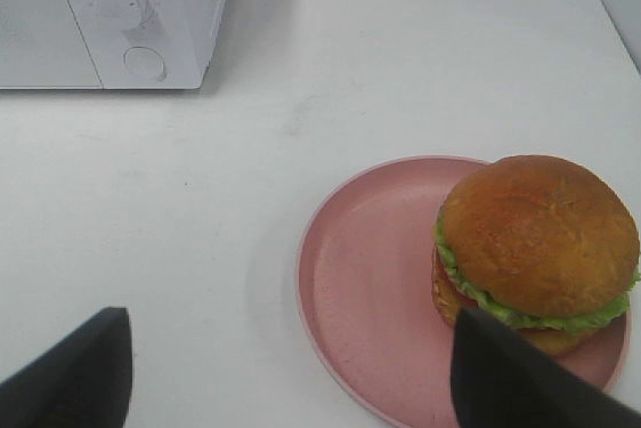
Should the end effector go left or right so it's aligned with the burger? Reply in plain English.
Right, I think.

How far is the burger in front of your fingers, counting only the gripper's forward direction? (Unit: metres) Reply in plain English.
It's 0.170m.

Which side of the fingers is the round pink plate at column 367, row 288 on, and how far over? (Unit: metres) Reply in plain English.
About 0.057m to the right.

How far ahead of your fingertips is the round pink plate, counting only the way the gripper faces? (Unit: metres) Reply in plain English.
The round pink plate is 0.245m ahead.

